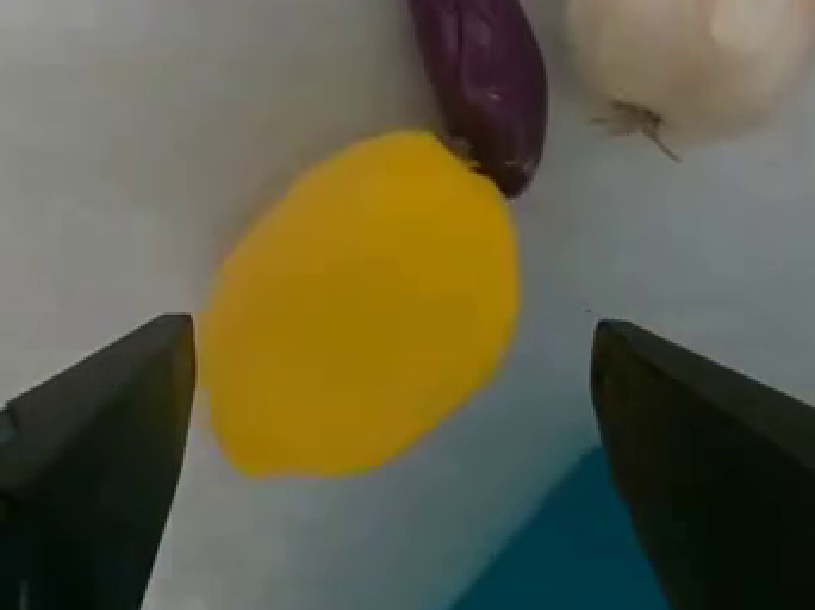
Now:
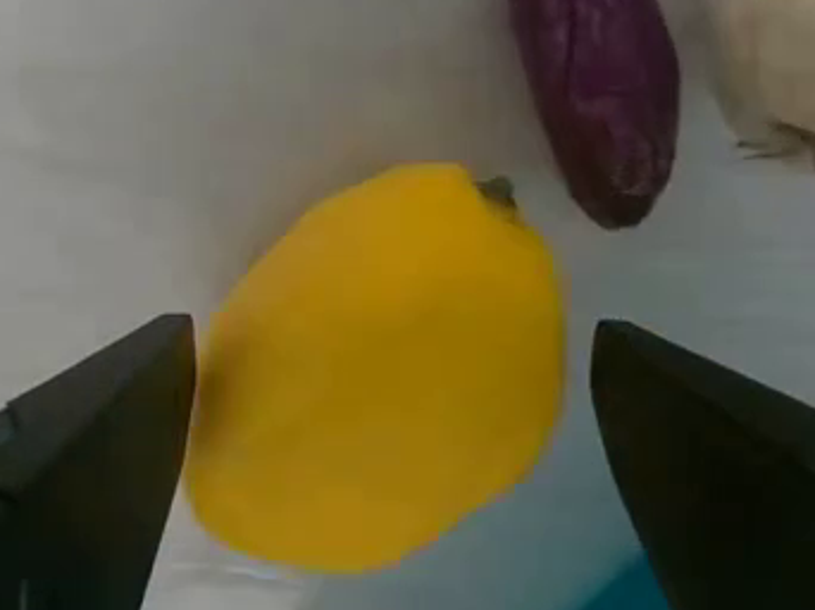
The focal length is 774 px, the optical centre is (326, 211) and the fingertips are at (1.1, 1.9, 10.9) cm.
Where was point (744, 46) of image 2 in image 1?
[586, 43]
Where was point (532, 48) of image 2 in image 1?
[432, 53]
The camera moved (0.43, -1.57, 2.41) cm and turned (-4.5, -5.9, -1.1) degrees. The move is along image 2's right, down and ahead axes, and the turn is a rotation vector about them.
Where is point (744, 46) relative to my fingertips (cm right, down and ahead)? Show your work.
Same point in image 1: (586, 43)
Lens distortion: small
With the camera's turn undone = (586, 43) rotated by (4.5, 5.9, 1.1) degrees = (689, -24)
Disparity in y = -24 - 46 = -70 px
Pixels from centre = -24 - 211 = -235 px
Depth = (focal length × move down - pixels from centre × move ahead) / disparity = (774 × (-1.57) - (-235) × 2.41) / (-70) = (-1215.18 - (-566.35)) / (-70) = -648.83 / (-70) = 9.3 cm
Right of the camera = (x - centre x) × depth / focal length = (744 - 326) × 9.3 / 774 = 5.0 cm
Down from the camera = (y - centre y) × depth / focal length = (46 - 211) × 9.3 / 774 = -2.0 cm
Offset = (right, down, depth) - fingertips = (5.0, -2.0, 9.3) - (1.1, 1.9, 10.9) = (3.9, -3.9, -1.6) cm
If I closed now, would that point be between the fingertips? no
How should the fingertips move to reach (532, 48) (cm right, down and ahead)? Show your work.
Same point in image 1: (432, 53)
Lens distortion: small
With the camera's turn undone = (432, 53) rotated by (4.5, 5.9, 1.1) degrees = (521, -12)
Disparity in y = -12 - 48 = -60 px
Pixels from centre = -12 - 211 = -223 px
Depth = (focal length × move down - pixels from centre × move ahead) / disparity = (774 × (-1.57) - (-223) × 2.41) / (-60) = (-1215.18 - (-537.43)) / (-60) = -677.75 / (-60) = 11.3 cm
Right of the camera = (x - centre x) × depth / focal length = (532 - 326) × 11.3 / 774 = 3.0 cm
Down from the camera = (y - centre y) × depth / focal length = (48 - 211) × 11.3 / 774 = -2.4 cm
Offset = (right, down, depth) - fingertips = (3.0, -2.4, 11.3) - (1.1, 1.9, 10.9) = (1.9, -4.3, 0.4) cm
If I closed now, would that point be between the fingertips? no
